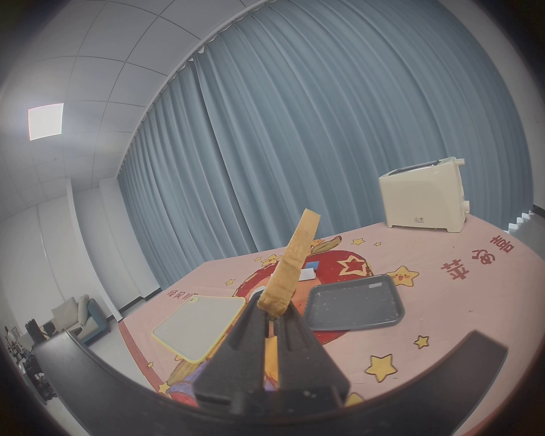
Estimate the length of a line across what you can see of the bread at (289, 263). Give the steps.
True size ≈ 1.2 cm
Edges: (280, 259), (301, 270)
Size in pixels = √((301 - 280)² + (270 - 259)²) = 24 px
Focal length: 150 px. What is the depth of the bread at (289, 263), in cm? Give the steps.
Depth = focal length × true size / size in pixels = 150 × 1.2 / 24 = 7.5 cm
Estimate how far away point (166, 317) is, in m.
0.340
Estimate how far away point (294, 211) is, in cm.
107.0
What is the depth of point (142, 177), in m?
1.791
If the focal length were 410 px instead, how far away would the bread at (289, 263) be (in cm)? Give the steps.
Depth = focal length × true size / size in pixels = 410 × 1.2 / 24 = 20.5 cm
